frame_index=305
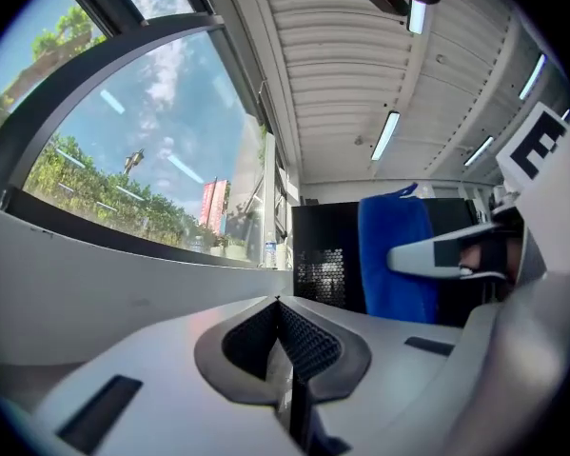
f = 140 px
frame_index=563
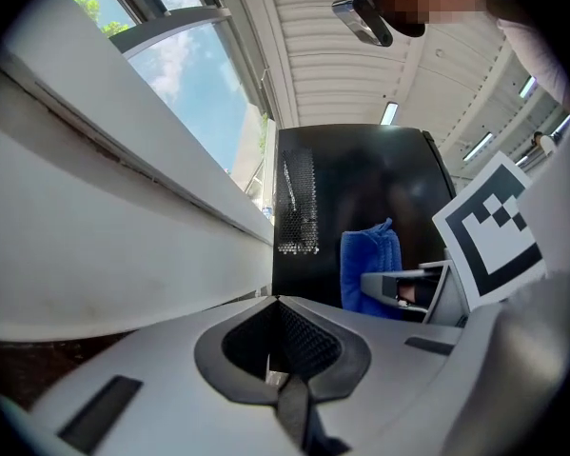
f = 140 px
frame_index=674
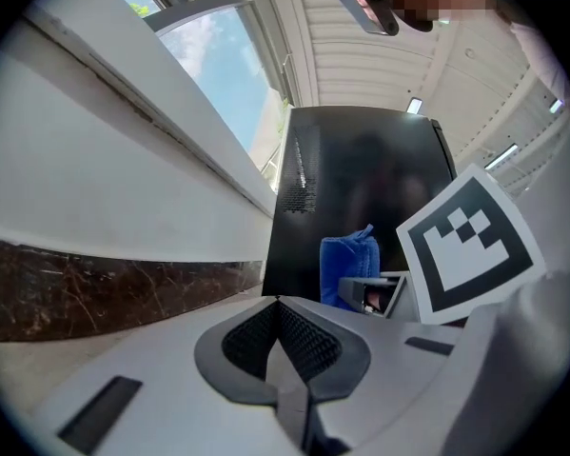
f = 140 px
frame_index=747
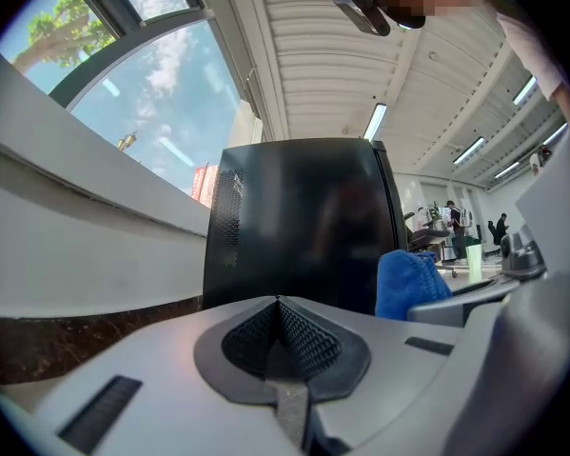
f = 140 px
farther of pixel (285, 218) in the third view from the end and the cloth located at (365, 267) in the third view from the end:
Pixel (285, 218) in the third view from the end
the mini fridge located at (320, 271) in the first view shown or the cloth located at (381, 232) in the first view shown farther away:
The mini fridge
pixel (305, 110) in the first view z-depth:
6.9 ft
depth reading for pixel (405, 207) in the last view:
11.3 ft
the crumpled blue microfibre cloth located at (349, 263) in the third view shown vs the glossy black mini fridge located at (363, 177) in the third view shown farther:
The glossy black mini fridge
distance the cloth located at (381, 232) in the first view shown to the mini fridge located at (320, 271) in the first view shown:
0.3 ft
